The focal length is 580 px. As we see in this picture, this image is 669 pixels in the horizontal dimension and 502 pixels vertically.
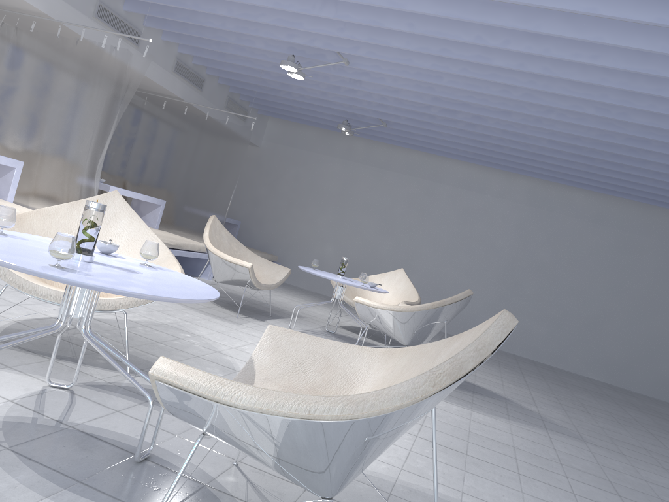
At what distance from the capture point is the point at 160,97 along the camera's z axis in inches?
291

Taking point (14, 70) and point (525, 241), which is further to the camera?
point (525, 241)

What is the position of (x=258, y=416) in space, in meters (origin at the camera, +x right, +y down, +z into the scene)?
(-0.15, 0.33, 1.15)

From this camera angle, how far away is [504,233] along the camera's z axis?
27.8ft

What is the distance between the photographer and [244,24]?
17.6ft

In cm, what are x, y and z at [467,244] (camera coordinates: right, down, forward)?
(197, -9, 859)

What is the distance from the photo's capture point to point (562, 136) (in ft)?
19.4

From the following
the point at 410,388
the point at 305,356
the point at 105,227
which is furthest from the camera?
the point at 105,227

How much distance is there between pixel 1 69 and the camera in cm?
502

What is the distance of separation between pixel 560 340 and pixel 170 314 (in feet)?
19.7

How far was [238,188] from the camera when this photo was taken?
958cm

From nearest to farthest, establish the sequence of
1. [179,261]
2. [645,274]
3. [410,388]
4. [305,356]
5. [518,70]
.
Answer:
[410,388]
[305,356]
[518,70]
[179,261]
[645,274]

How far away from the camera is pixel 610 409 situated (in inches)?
222

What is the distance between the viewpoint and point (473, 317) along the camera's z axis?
27.9 ft

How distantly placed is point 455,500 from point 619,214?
7038 millimetres

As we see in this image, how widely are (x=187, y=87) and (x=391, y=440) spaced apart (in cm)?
657

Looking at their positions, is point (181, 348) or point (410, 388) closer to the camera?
point (410, 388)

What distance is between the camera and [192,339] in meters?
3.55

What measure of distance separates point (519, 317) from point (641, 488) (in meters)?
5.37

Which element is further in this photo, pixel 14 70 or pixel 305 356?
pixel 14 70

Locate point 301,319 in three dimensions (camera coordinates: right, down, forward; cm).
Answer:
(-32, 68, 570)

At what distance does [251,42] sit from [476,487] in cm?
472

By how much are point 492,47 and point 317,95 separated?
3.21 m
